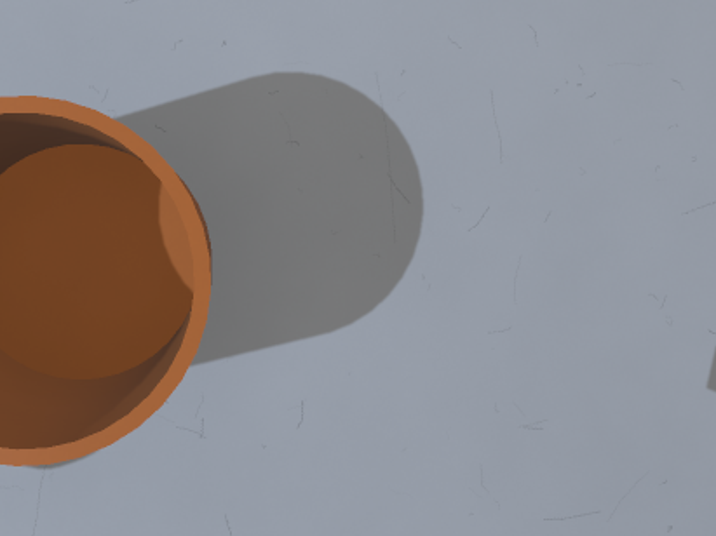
camera-to-mug at 14,294 distance: 26.5 cm.
camera-to-spot at pixel 33,328 distance: 26.6 cm.
camera-to-spot at pixel 11,303 distance: 26.5 cm.
camera-to-spot at pixel 425,308 distance: 28.4 cm.
camera-to-spot at pixel 40,47 distance: 26.7 cm.
